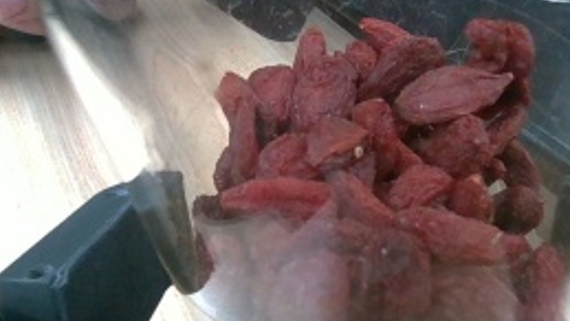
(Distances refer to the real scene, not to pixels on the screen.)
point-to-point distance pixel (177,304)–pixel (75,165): 7.2 cm
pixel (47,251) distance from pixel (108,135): 12.4 cm
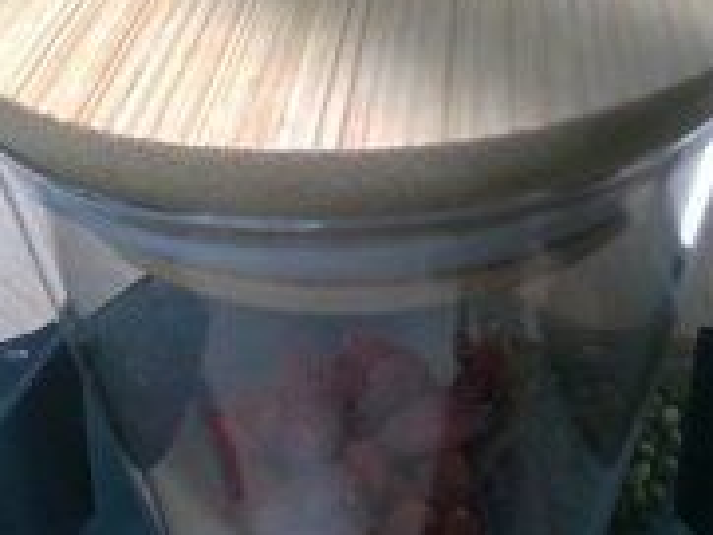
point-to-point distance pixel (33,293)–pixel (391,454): 24.4 cm
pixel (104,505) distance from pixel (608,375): 17.1 cm
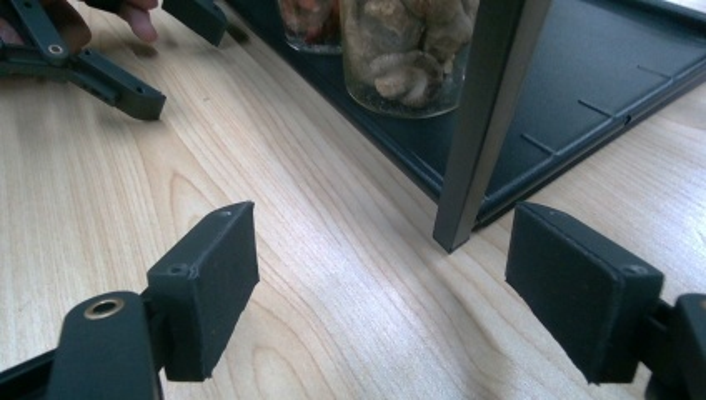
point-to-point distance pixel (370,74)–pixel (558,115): 8.6 cm
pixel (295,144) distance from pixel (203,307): 12.6 cm
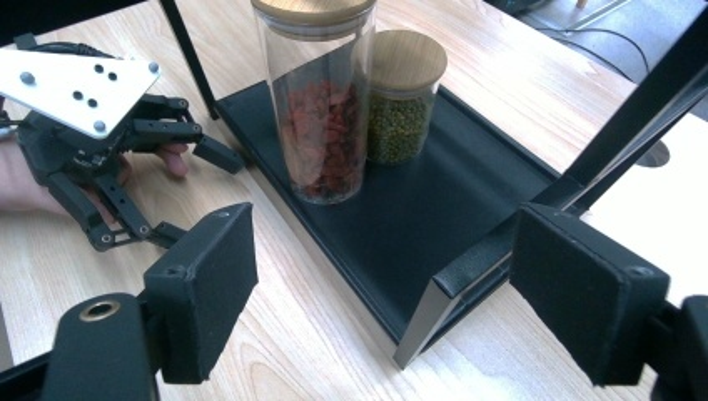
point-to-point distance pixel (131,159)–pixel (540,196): 34.5 cm
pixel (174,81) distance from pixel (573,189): 41.0 cm
